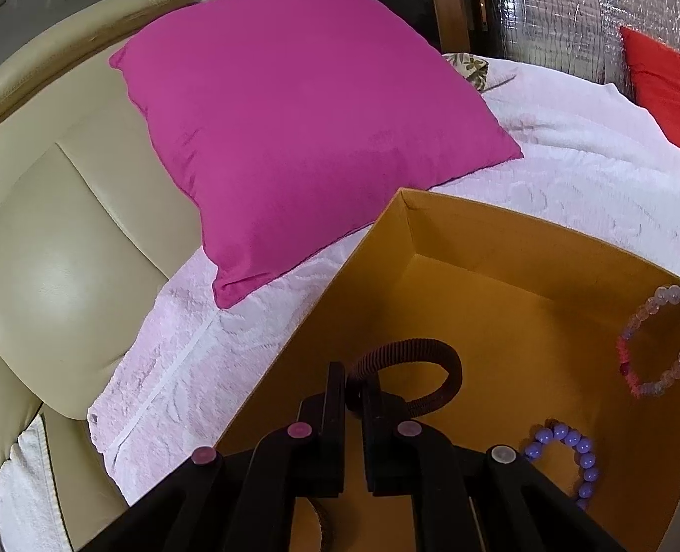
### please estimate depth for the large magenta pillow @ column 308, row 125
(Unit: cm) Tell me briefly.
Maybe 22.2 cm.

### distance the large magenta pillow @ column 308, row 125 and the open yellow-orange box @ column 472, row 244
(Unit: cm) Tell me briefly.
My estimate is 15.3 cm.

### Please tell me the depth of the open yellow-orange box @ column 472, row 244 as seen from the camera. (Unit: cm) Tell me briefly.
18.0 cm or so.

